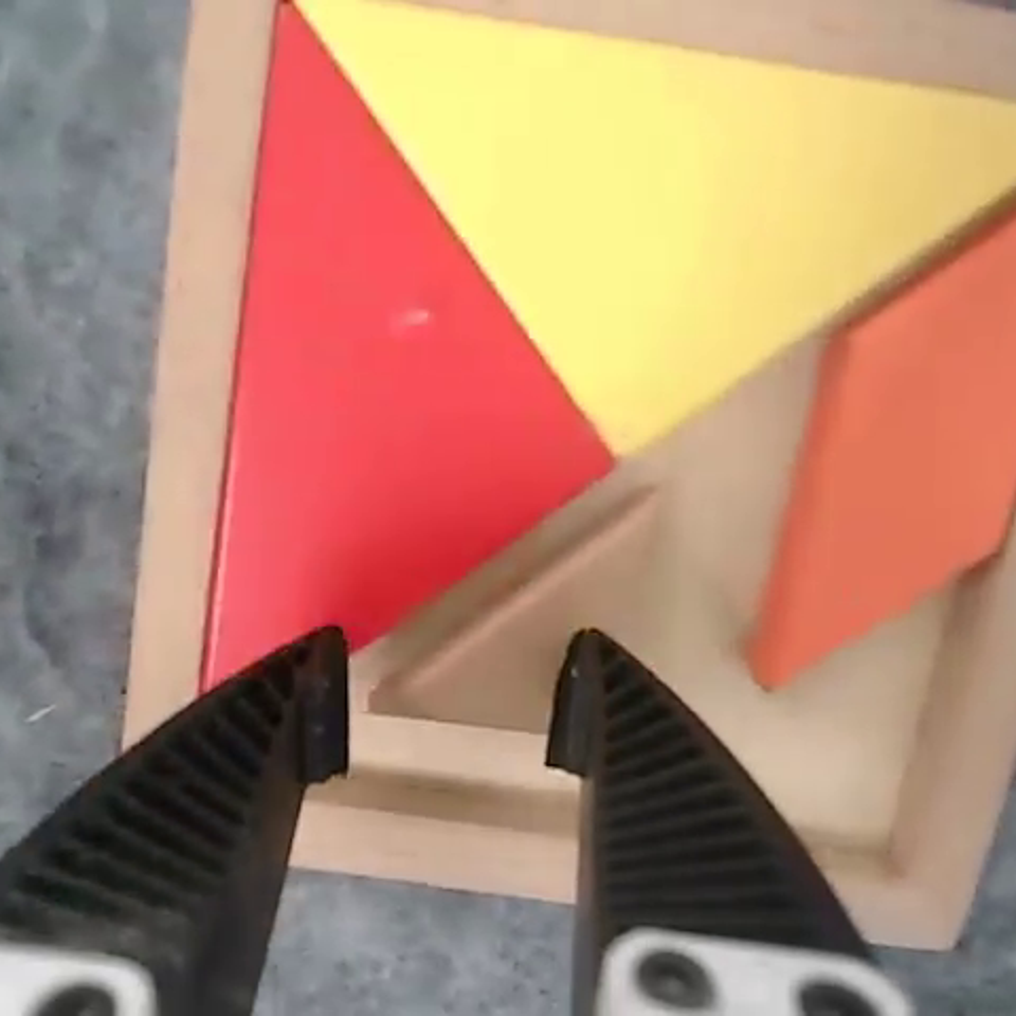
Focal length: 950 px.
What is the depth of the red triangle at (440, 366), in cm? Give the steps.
Real size ≈ 4.0 cm
Edges: (237, 345), (557, 379)
Size in the image = √((557 - 237)² + (379 - 345)²) = 322 px
Depth = focal length · real size / size in the image = 950 · 4.0 / 322 = 11.8 cm
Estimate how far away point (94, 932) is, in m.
0.08
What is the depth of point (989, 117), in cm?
11.4
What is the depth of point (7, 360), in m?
0.13
